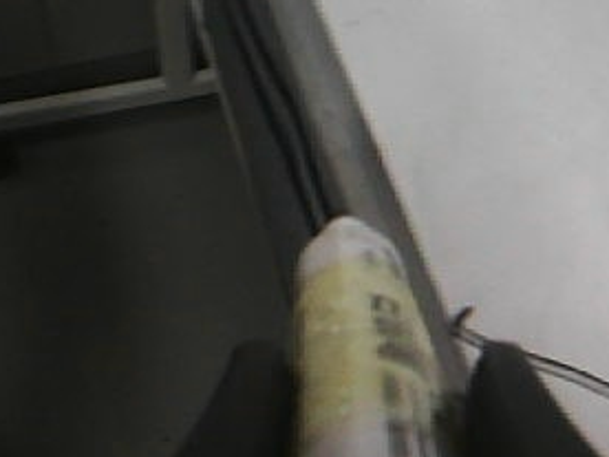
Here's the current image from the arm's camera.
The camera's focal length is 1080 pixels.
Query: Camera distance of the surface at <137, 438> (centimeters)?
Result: 125cm
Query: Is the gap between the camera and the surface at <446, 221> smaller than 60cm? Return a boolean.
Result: True
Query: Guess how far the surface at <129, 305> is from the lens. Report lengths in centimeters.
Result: 131cm
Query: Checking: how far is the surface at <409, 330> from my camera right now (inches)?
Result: 4in
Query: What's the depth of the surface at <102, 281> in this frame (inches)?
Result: 52in
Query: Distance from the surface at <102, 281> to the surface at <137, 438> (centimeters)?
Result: 20cm
